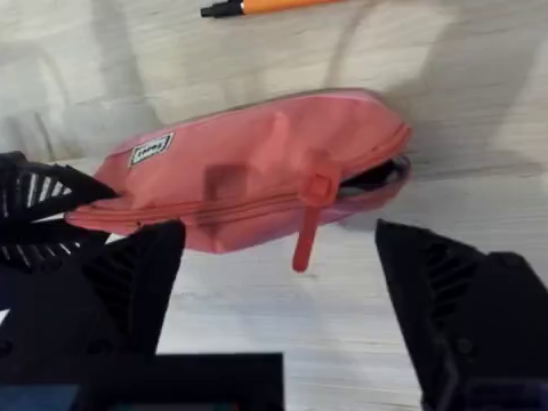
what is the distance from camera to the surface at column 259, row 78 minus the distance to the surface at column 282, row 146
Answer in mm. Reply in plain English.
The surface at column 259, row 78 is 65 mm farther back.
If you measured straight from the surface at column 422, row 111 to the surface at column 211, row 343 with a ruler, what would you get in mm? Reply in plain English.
It comes to 282 mm.
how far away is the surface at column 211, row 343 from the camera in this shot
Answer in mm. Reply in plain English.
405 mm, roughly.
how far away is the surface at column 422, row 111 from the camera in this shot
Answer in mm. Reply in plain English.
Roughly 279 mm.
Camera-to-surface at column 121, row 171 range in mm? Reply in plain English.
The depth is 295 mm.
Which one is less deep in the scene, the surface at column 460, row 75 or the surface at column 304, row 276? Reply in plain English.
That's the surface at column 460, row 75.
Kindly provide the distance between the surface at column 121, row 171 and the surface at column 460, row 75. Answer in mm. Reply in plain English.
Close to 236 mm.
